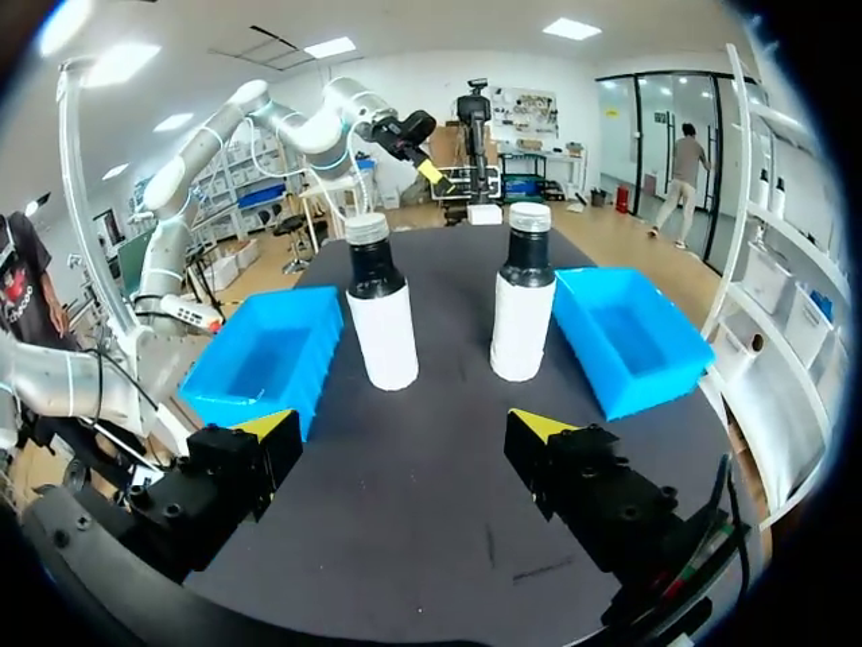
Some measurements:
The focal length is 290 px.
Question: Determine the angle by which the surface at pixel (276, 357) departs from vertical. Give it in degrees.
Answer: 89

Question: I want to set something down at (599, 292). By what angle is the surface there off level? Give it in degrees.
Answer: 85

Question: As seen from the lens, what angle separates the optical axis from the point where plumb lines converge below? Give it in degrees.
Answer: 53

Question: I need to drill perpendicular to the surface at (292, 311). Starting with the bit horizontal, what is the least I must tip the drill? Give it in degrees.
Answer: 5

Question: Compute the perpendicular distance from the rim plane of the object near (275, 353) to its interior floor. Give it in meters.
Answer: 0.070

